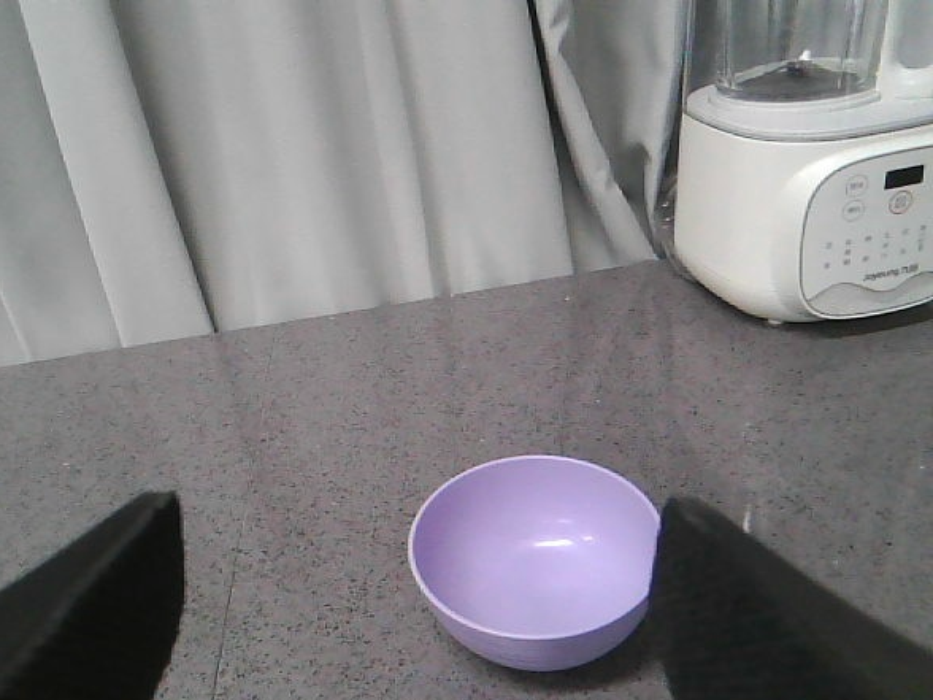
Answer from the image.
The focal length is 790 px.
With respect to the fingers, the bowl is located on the right.
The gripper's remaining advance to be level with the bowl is 28.9 centimeters.
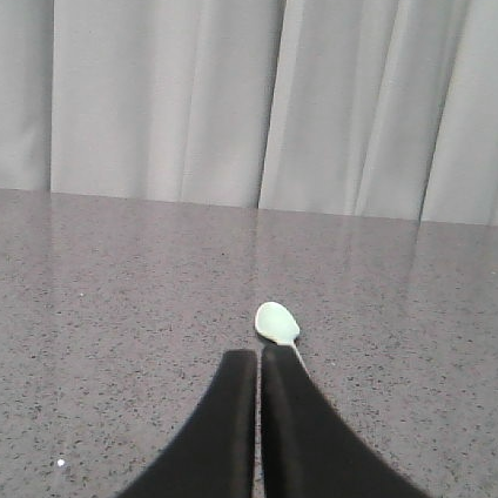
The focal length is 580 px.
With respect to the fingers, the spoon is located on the right.
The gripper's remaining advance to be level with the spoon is 26.9 centimeters.
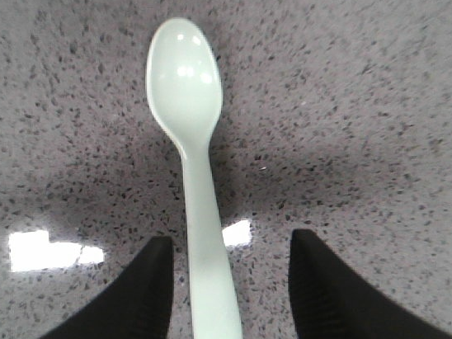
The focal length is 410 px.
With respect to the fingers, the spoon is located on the left.
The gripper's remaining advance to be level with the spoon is 8.0 centimeters.
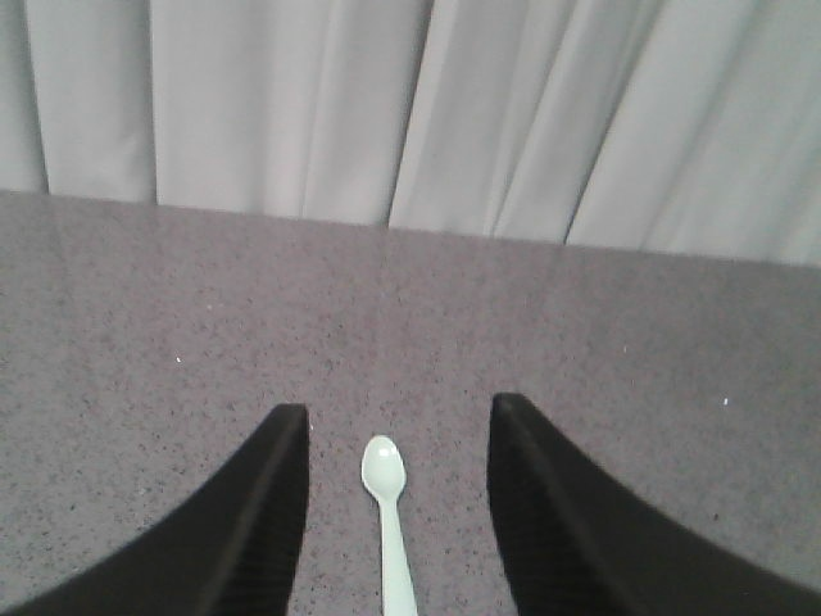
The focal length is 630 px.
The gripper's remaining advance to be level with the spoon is 28.9 centimeters.
